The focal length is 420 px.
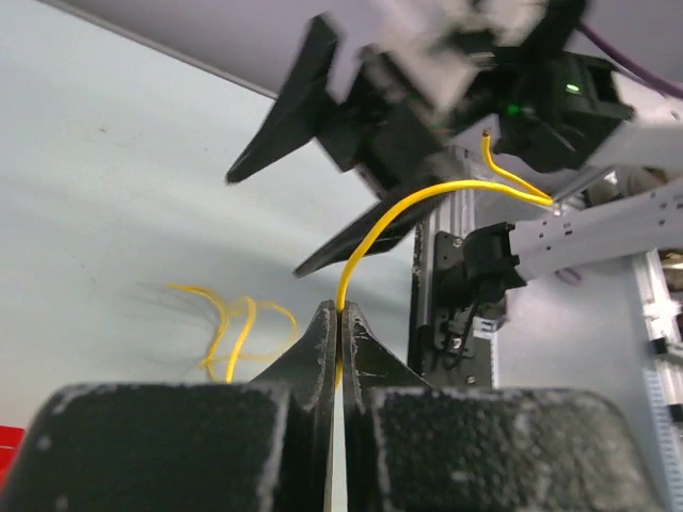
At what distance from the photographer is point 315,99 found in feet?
0.891

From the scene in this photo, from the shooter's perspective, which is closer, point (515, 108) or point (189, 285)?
point (515, 108)

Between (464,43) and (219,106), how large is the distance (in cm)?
50.6

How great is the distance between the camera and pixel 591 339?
73.2 cm

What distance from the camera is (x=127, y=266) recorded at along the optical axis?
1.565ft

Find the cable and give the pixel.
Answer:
(376,226)

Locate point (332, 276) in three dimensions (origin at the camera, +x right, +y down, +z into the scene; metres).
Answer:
(-0.018, 0.024, 0.579)

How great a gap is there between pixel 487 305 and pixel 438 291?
9.0cm

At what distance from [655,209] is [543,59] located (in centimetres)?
25.0

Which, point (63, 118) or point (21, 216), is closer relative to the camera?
point (21, 216)

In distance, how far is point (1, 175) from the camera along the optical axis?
18.29 inches

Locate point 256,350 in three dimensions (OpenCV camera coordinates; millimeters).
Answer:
(-105, 108, 496)

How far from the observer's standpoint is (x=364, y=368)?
8.7cm

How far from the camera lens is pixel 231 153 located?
59.6 centimetres

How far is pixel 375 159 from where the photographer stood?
30.1cm

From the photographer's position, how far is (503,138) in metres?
0.310

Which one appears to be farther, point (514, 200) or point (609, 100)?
point (514, 200)

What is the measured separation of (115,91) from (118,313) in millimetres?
317
